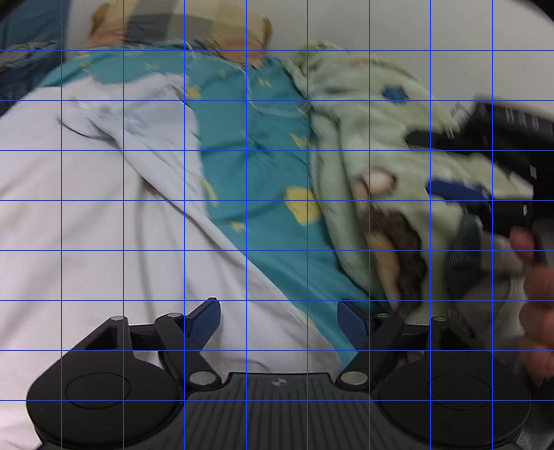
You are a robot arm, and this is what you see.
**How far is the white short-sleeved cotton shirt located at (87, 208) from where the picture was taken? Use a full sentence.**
Seen from the camera, the white short-sleeved cotton shirt located at (87, 208) lies at a depth of 19.9 centimeters.

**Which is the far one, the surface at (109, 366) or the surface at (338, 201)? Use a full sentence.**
Comparing how far the surface at (109, 366) and the surface at (338, 201) are from the camera, the farther is the surface at (338, 201).

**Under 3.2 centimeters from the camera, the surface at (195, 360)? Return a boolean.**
false

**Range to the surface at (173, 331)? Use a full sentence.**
In camera coordinates, the surface at (173, 331) has a depth of 8.4 centimeters.

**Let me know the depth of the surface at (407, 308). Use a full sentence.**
The picture puts the surface at (407, 308) at a depth of 23.0 centimeters.

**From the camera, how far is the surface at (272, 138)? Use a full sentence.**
Measured from the camera, the surface at (272, 138) is 47.4 centimeters away.

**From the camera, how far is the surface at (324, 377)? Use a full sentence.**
From the lens, the surface at (324, 377) is about 6.2 centimeters away.

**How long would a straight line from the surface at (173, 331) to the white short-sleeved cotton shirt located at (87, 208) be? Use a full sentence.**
The actual distance between the surface at (173, 331) and the white short-sleeved cotton shirt located at (87, 208) is close to 19.8 centimeters.

